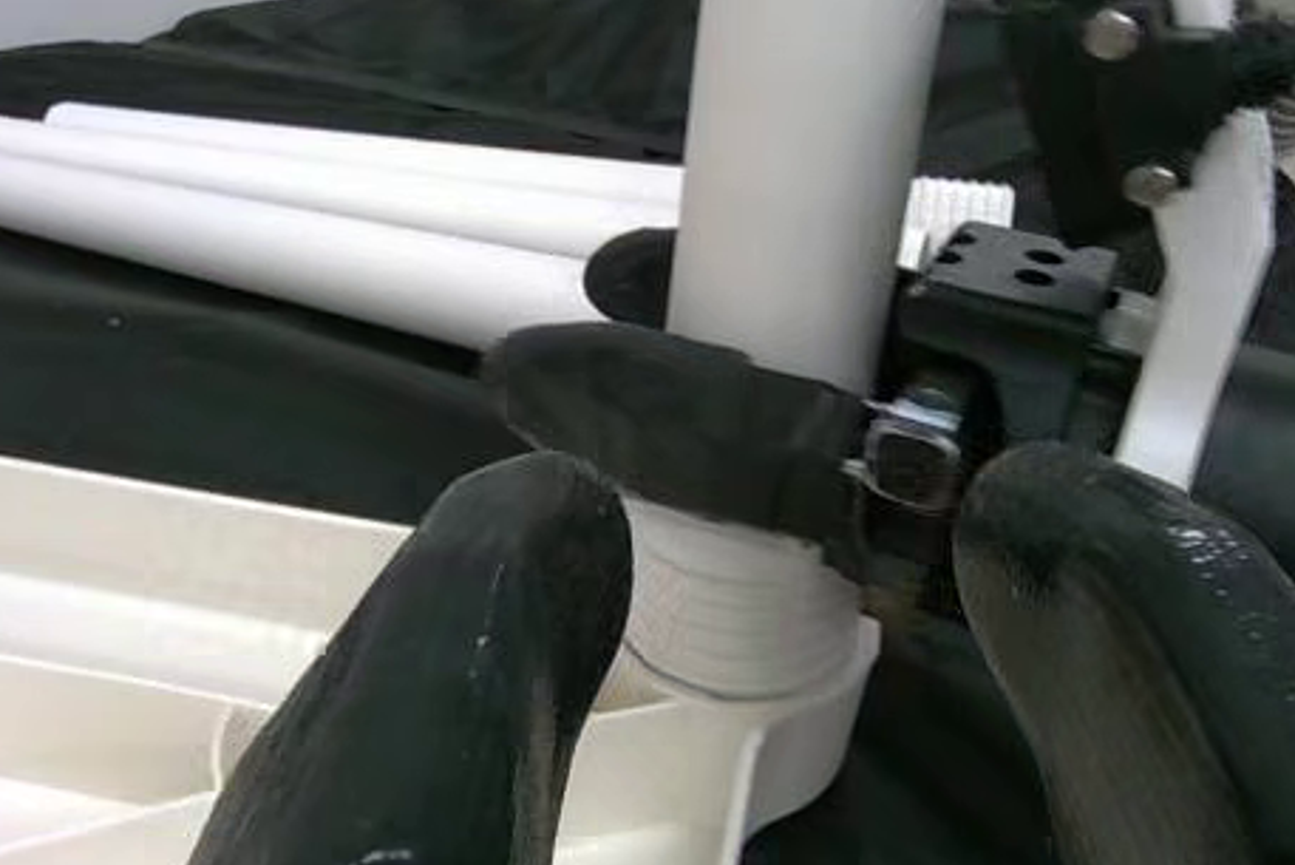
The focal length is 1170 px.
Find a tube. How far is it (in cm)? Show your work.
Pixel: (446, 287)
Opposite edges: (226, 284), (242, 200)
Size in pixels = √((242 - 226)² + (284 - 200)²) = 86 px
Actual size ≈ 2.7 cm
Distance = focal length × actual size / size in pixels = 1170 × 2.7 / 86 = 36.7 cm
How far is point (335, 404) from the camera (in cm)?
34.2
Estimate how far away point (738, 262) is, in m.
0.160
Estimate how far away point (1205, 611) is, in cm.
6.7
